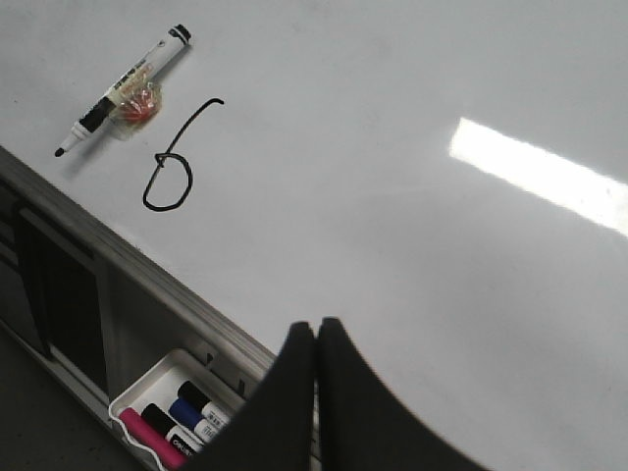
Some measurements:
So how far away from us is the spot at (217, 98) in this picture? About 38.1 centimeters
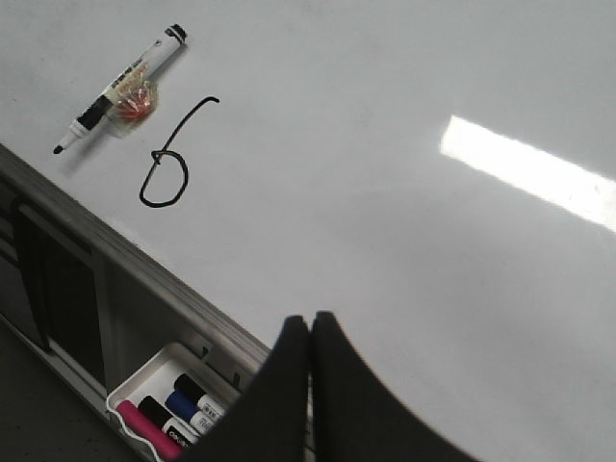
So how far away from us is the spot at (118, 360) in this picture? About 52.1 centimeters
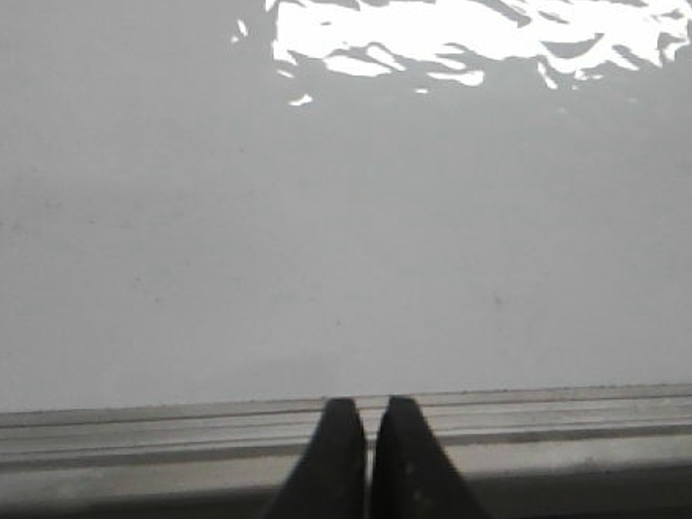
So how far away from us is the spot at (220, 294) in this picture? About 17.1 centimeters
